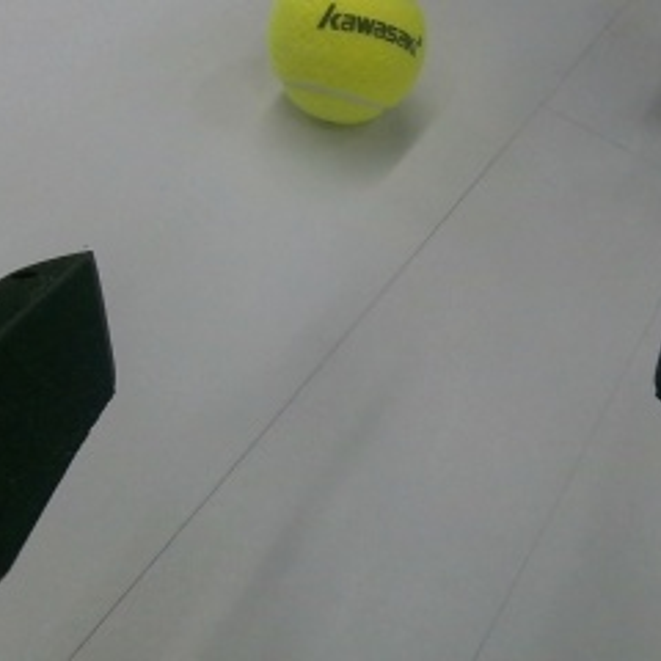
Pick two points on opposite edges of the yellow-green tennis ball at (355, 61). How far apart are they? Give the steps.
Actual size ≈ 6.1 cm
Opposite edges: (274, 61), (422, 61)
Size in the image = 422 - 274 = 148 px
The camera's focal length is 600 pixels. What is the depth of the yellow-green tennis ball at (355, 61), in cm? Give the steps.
Depth = focal length × actual size / size in the image = 600 × 6.1 / 148 = 24.7 cm
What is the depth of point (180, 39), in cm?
29.9
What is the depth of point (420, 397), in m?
0.214
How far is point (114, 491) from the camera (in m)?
0.187
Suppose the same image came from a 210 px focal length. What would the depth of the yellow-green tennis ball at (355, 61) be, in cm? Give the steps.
Depth = focal length × actual size / size in the image = 210 × 6.1 / 148 = 8.7 cm
